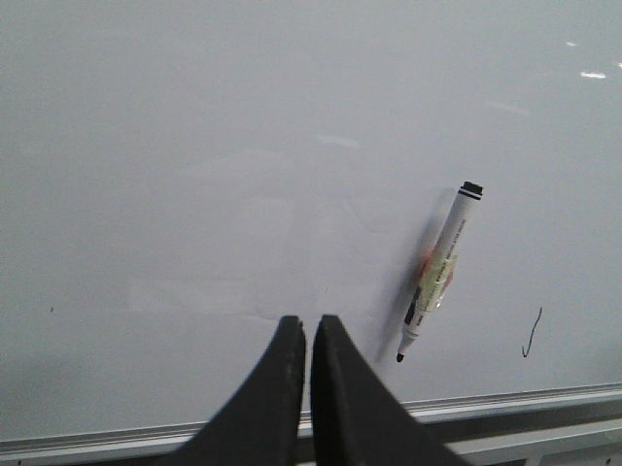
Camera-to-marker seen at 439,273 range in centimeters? 33 centimeters
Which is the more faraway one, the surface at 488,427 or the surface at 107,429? The surface at 488,427
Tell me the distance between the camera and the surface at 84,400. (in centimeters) 28 centimeters
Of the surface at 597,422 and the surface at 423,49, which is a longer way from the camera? The surface at 597,422
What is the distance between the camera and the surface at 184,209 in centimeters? 27 centimeters
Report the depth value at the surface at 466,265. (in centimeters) 35 centimeters
